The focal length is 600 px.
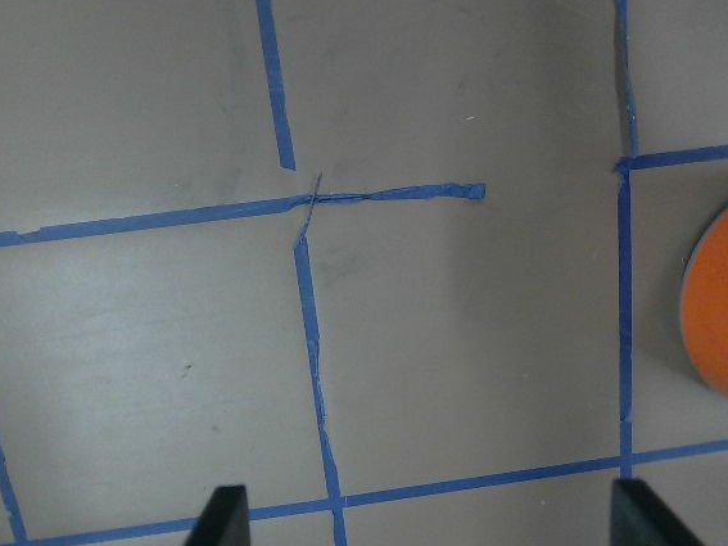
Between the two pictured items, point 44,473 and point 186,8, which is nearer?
point 186,8

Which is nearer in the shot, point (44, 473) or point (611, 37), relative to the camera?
point (611, 37)

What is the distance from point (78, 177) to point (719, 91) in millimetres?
448

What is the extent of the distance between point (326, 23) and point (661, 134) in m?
0.246

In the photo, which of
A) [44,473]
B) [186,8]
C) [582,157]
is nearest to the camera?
[186,8]

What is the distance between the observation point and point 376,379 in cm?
44.6

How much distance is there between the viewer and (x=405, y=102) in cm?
40.7

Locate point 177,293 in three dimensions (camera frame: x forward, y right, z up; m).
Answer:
(0.426, -0.132, -0.015)

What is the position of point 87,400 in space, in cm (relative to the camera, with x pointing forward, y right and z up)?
(43.9, -20.1, -9.3)

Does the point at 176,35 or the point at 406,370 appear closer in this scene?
the point at 176,35

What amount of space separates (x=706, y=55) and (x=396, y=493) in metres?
0.393

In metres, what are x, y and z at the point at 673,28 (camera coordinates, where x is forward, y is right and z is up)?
(0.405, 0.213, 0.168)

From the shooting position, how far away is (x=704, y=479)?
477 millimetres

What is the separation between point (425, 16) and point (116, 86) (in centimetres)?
20.9

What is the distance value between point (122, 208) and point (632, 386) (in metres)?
0.399

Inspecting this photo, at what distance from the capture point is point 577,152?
41.9 cm

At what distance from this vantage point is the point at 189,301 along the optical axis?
1.403 feet

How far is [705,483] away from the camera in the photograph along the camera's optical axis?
18.81 inches

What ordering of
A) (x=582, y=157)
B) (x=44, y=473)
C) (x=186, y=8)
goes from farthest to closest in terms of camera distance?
(x=44, y=473)
(x=582, y=157)
(x=186, y=8)

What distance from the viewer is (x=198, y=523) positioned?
127mm

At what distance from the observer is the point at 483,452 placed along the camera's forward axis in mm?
463

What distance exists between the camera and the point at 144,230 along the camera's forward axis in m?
0.416

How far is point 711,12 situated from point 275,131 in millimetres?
311
